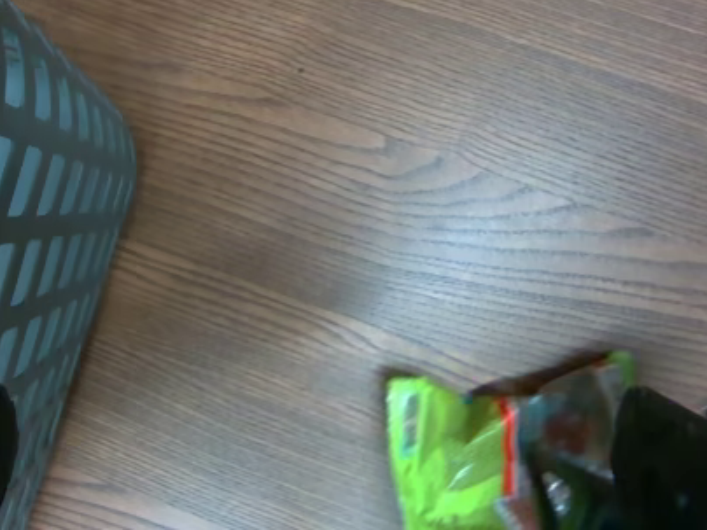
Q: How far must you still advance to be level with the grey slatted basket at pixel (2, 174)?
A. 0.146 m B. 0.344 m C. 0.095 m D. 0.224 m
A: C
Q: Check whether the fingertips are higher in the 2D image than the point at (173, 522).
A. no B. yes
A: B
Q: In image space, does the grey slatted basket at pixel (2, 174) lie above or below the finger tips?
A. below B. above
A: B
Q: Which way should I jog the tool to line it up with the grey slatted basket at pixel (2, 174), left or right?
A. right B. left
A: B
